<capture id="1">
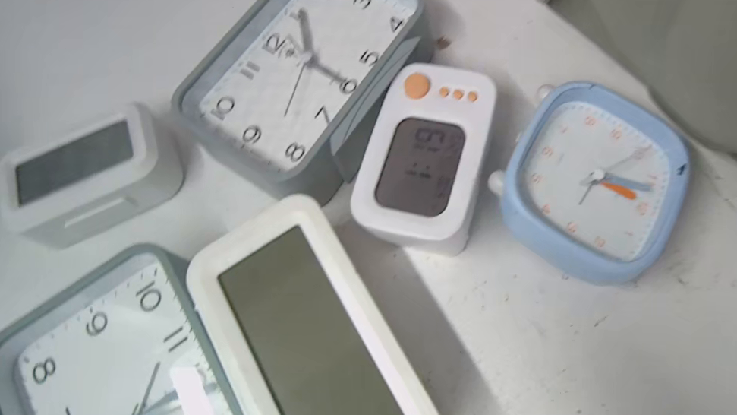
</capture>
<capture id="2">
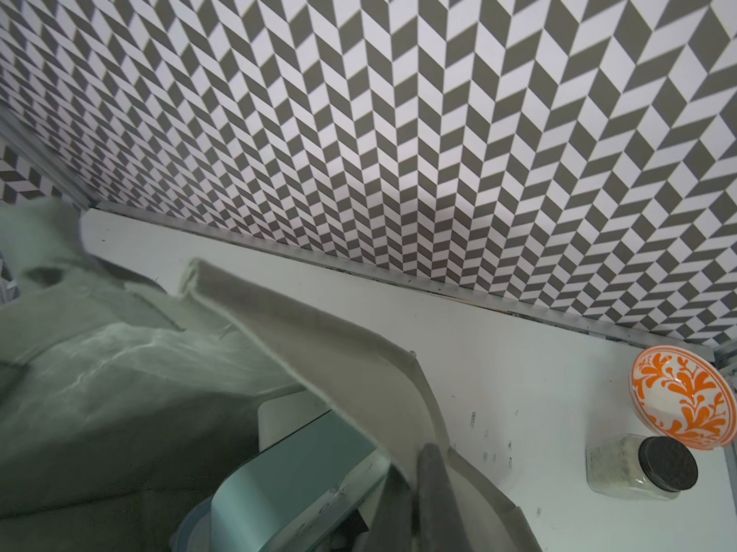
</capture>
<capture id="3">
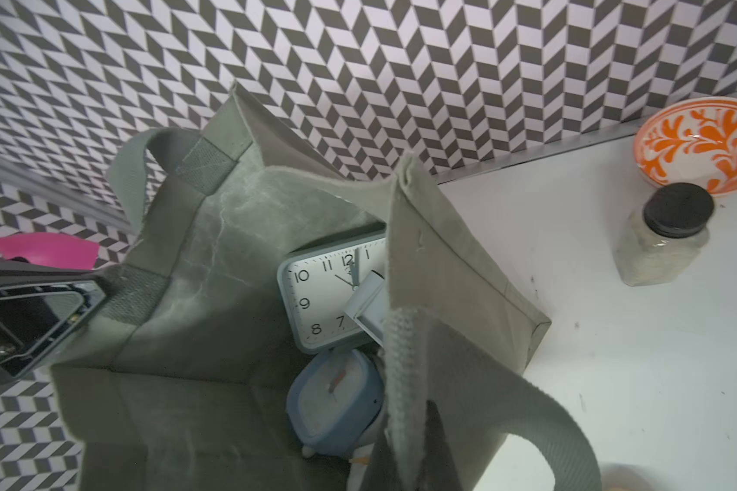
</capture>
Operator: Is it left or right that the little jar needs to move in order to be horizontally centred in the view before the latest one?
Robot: left
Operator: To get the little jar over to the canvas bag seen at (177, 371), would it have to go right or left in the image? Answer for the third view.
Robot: left
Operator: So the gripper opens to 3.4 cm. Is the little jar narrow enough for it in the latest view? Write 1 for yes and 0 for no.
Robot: 0
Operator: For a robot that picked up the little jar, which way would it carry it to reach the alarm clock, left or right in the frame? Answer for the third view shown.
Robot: left
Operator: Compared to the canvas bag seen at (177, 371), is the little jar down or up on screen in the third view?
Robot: up
